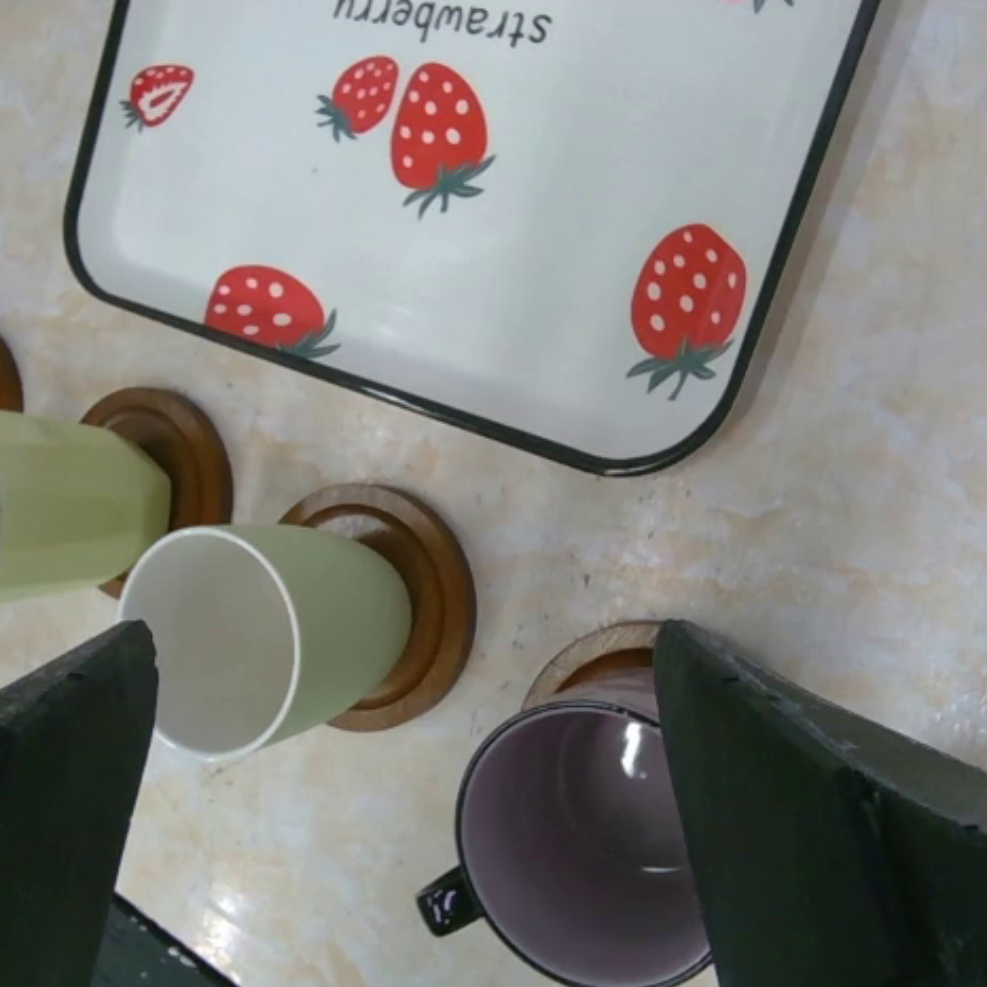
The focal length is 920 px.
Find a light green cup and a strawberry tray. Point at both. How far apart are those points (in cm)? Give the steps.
Light green cup: at (20, 503), depth ≈ 35.7 cm
Strawberry tray: at (456, 202), depth ≈ 39.1 cm
Difference across the image ≈ 21.5 cm
Depth difference = 39.1 - 35.7 = 3.4 cm
Straight-line distance = sqrt(difference across the image^2 + depth difference^2) = sqrt(21.5^2 + 3.4^2) = 21.8 cm
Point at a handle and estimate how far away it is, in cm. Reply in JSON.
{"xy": [450, 909], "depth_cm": 30.6}
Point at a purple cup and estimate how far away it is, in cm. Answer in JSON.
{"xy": [575, 858], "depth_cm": 33.6}
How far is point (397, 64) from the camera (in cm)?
40.3
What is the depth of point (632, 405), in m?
0.357
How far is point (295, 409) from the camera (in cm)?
43.2
